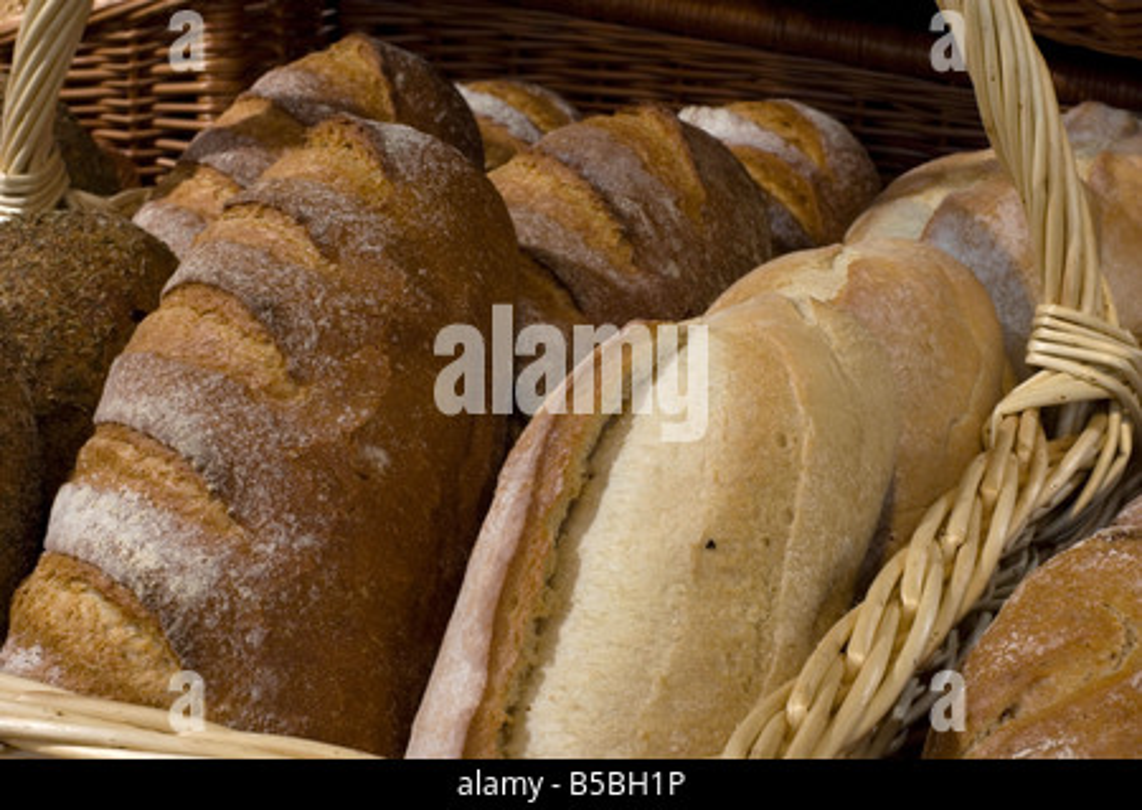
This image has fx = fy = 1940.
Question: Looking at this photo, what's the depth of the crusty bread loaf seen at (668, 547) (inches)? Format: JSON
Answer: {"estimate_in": 24.9}

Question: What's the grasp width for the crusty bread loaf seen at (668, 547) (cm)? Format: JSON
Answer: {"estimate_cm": 11.9}

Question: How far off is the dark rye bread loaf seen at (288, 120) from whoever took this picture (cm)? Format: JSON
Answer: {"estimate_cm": 88.7}

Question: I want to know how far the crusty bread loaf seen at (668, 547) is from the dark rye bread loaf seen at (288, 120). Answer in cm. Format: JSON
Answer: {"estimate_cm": 34.9}

